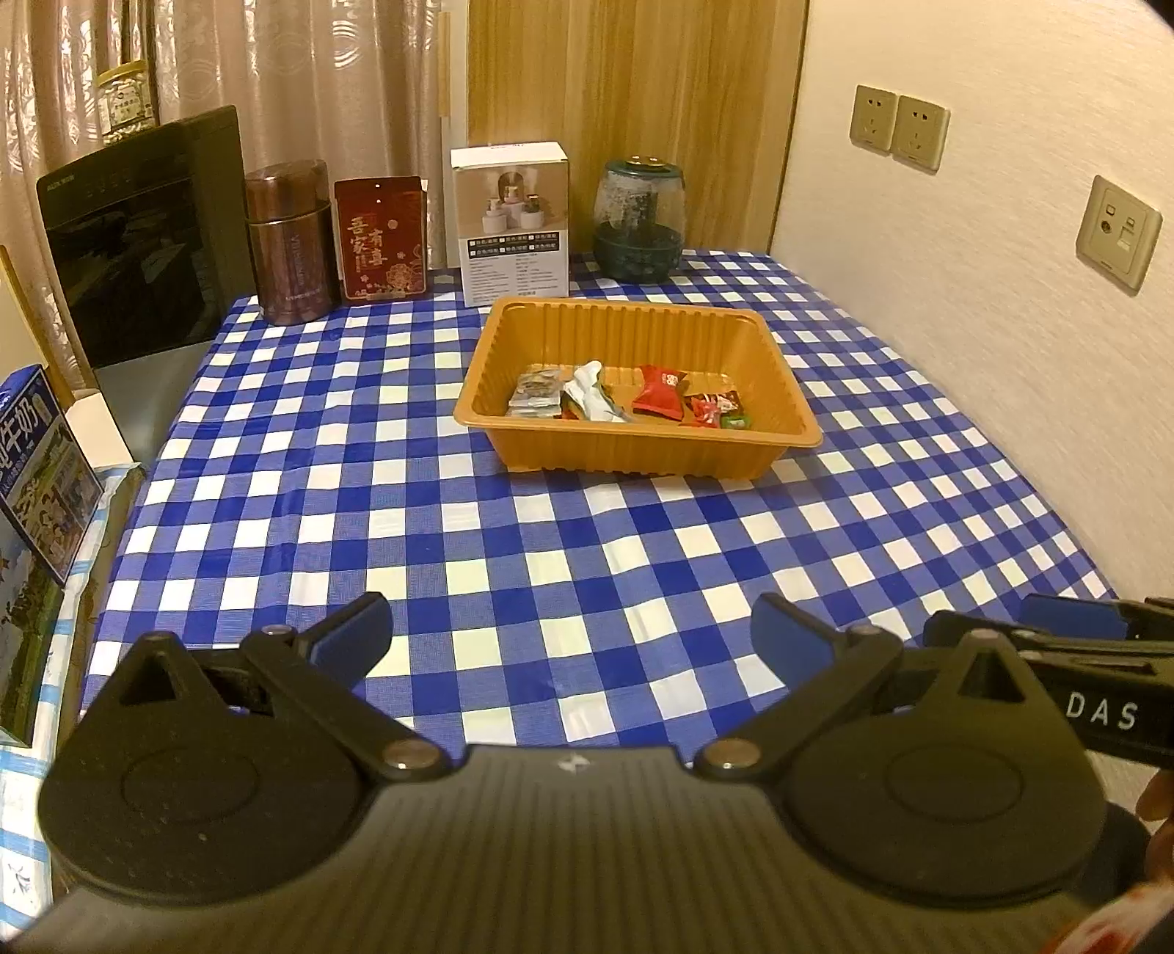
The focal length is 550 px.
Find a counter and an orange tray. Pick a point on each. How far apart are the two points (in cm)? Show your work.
Counter: pixel (513, 557), depth ≈ 37.2 cm
Orange tray: pixel (638, 456), depth ≈ 41.6 cm
Offset across the image ≈ 11.5 cm
Depth offset = 41.6 − 37.2 = 4.4 cm
Total distance = √(offset across the image² + depth offset²) = √(11.5² + 4.4²) = 12.3 cm
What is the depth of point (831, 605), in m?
0.343
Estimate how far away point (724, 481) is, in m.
0.436
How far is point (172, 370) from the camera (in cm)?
75.0
